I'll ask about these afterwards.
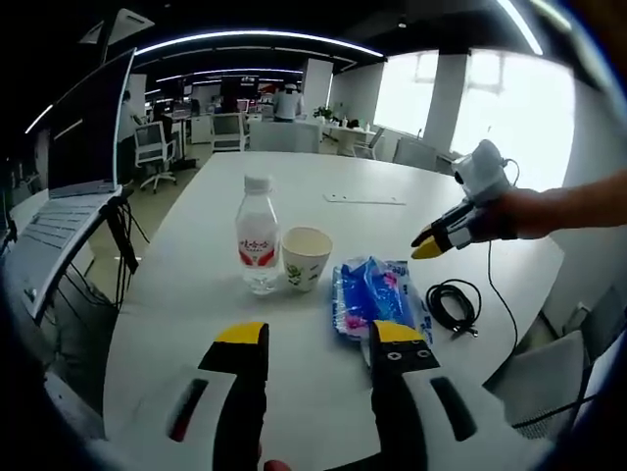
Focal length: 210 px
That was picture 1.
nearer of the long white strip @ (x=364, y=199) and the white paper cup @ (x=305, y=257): white paper cup
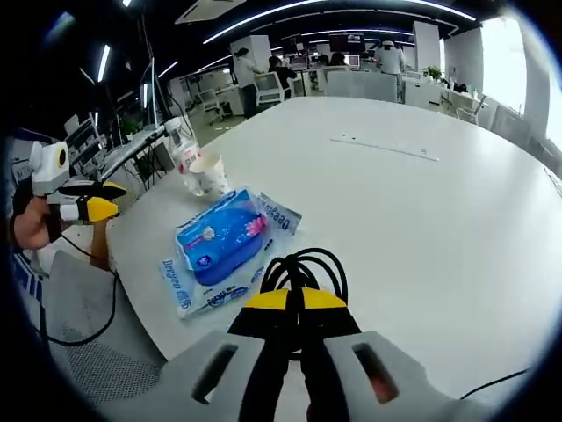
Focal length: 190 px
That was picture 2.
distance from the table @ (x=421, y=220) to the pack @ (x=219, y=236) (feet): 1.0
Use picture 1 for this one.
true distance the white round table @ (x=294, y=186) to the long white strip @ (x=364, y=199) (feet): 0.8
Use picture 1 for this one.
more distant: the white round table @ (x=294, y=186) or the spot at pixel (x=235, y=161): spot at pixel (x=235, y=161)
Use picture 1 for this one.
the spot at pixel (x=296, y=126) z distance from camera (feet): 3.7
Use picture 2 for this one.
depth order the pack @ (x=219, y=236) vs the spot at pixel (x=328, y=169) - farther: spot at pixel (x=328, y=169)
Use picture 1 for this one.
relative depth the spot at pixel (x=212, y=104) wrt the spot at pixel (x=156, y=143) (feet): 7.7
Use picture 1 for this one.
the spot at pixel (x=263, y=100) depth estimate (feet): 7.9
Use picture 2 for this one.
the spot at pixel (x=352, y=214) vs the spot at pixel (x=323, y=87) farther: spot at pixel (x=323, y=87)
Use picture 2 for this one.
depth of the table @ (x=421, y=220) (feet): 0.8
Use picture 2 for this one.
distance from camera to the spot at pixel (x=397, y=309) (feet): 0.5
